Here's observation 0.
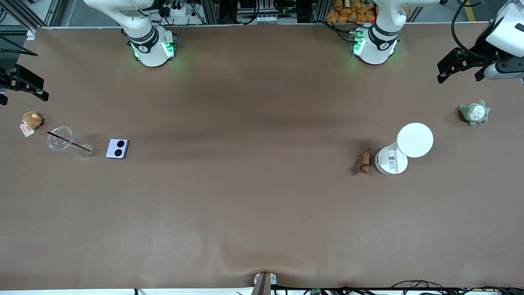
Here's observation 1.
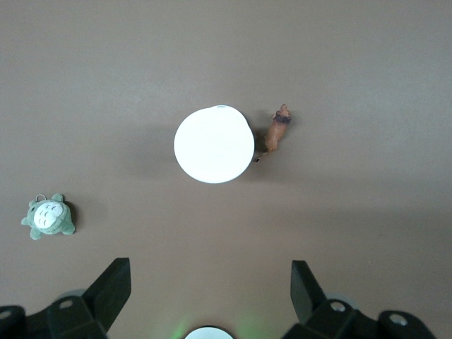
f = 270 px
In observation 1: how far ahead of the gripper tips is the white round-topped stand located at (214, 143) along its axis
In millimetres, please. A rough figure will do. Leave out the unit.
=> 238
